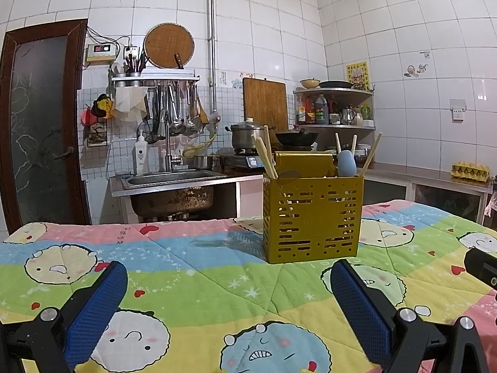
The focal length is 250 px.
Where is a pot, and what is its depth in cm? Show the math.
Location: (242, 131)
Endpoints: (231, 141), (264, 129)
Apparent size = sqrt((264 - 231)^2 + (141 - 129)^2) = 35 px
True size: about 21.5 cm
Depth = focal length * true size / apparent size = 250 * 21.5 / 35 = 153.6 cm
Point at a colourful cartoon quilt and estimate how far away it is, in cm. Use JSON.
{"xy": [226, 353], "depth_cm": 18.9}
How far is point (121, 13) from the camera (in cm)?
127.8
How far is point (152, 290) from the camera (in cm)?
28.7
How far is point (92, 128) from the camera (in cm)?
123.0
